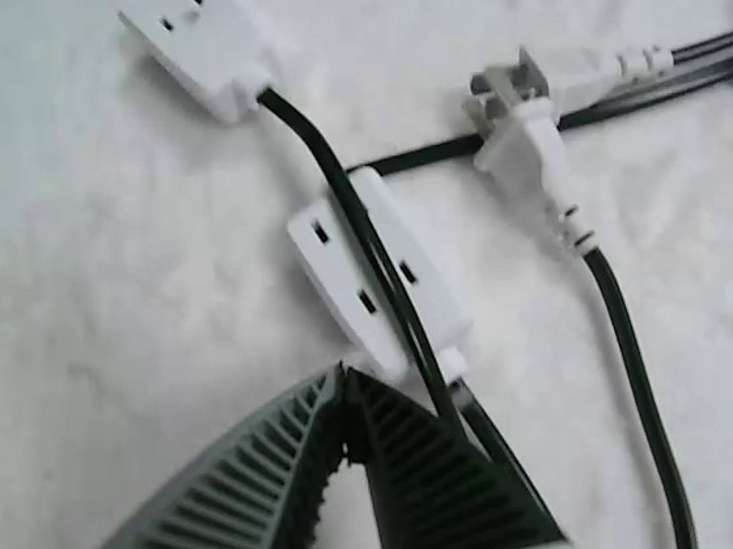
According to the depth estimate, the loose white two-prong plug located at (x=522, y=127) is 15.2 cm from the camera.
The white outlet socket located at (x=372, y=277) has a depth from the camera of 15.4 cm.
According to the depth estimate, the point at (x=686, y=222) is 15.2 cm from the camera.
